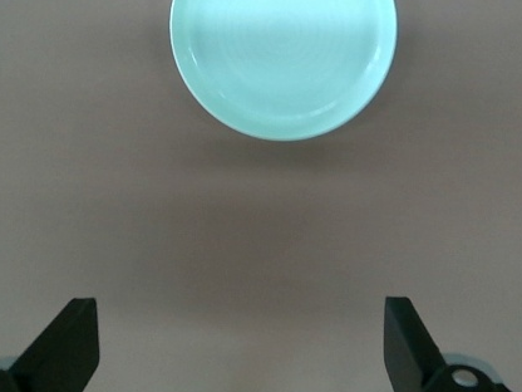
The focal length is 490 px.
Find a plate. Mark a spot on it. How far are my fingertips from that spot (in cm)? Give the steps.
Where the fingertips would meet: pixel (241, 308), depth ≈ 16.4 cm
Plate: pixel (284, 15), depth ≈ 40.7 cm
Forward = object depth - fingertip depth = 40.7 - 16.4 = 24.3 cm
Right of the fingertips ≈ 2.0 cm
Down from the fingertips ≈ -15.3 cm
Straight-line distance = sqrt(forward^2 + right^2 + down^2) = sqrt(24.3^2 + 2.0^2 + (-15.3)^2) = 28.8 cm
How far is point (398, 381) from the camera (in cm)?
13.4
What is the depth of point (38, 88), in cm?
43.7
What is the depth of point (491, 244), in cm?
47.2
